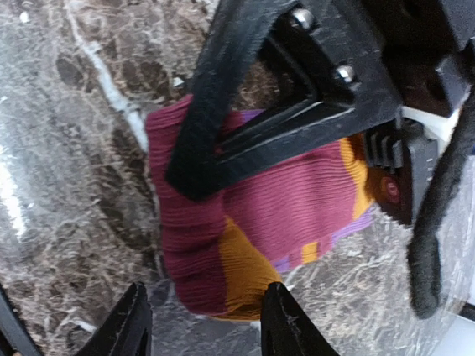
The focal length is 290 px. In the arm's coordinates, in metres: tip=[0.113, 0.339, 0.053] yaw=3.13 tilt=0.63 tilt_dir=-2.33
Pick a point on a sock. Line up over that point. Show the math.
Sock: pixel (287, 211)
Going straight down, the gripper lands at: (179, 257)
Error right in the picture ≈ 0.056 m
Error up in the picture ≈ 0.009 m
Picture right, in the arm's axes = (cos(yaw), sin(yaw)) = (cos(3.13), sin(3.13)) = (-1.000, 0.012)
Picture up, in the arm's axes = (-sin(yaw), cos(yaw)) = (-0.012, -1.000)
Move = error right · picture right + error up · picture up = 0.056 · (-1.000, 0.012) + 0.009 · (-0.012, -1.000) = (-0.056, -0.008) m
Goal = tip + move = (0.113, 0.339) + (-0.056, -0.008) = (0.057, 0.331) m
Distance to move = √((-0.056)² + (-0.008)²) = 0.057 m
Lined up before moving (within 0.02 m)? 0.057 ≥ 0.02, so no
